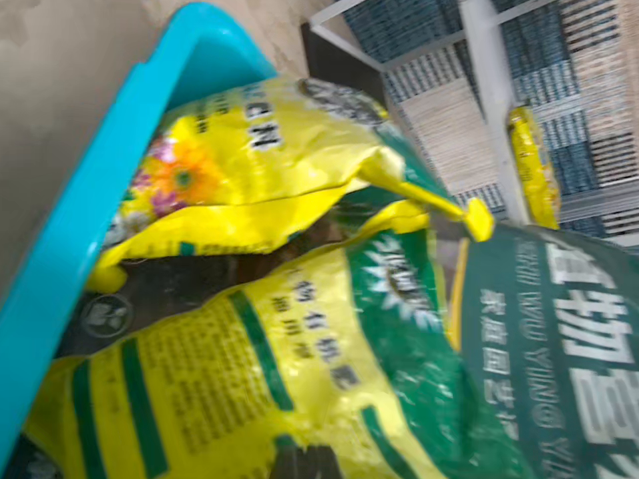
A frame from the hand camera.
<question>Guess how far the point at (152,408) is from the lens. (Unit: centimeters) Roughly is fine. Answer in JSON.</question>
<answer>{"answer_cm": 11}</answer>
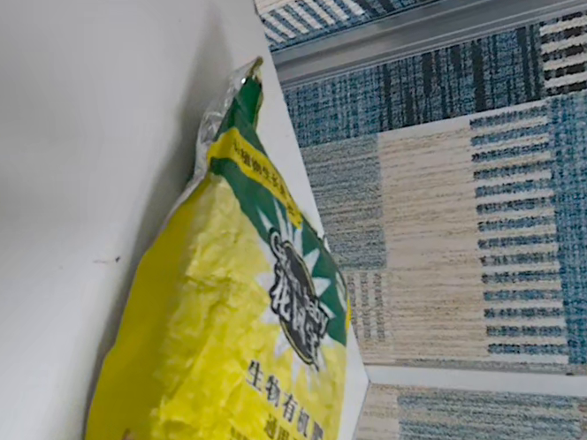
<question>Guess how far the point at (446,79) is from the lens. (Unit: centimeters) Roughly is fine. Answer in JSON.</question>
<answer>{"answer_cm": 64}</answer>
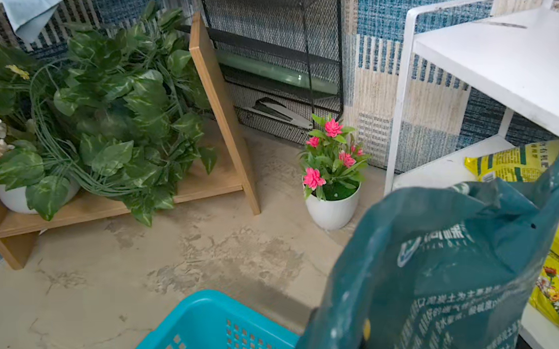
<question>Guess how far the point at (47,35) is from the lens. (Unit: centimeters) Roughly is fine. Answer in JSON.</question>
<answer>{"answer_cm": 62}</answer>
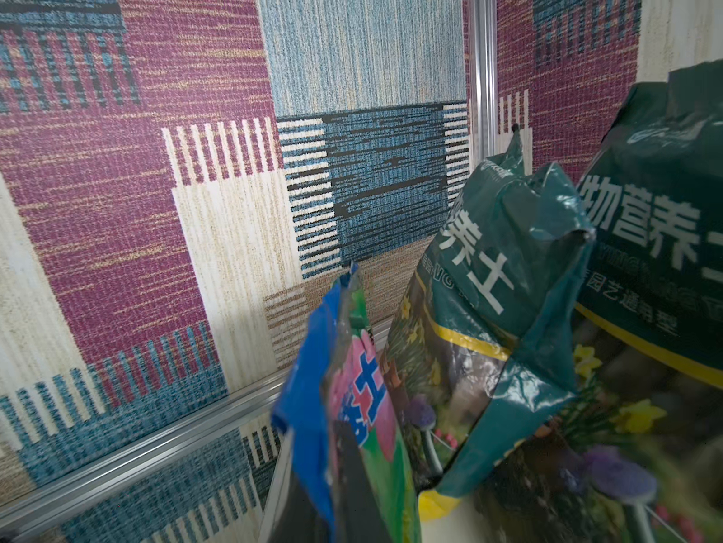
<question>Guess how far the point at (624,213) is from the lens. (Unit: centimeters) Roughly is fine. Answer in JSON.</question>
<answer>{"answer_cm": 21}</answer>
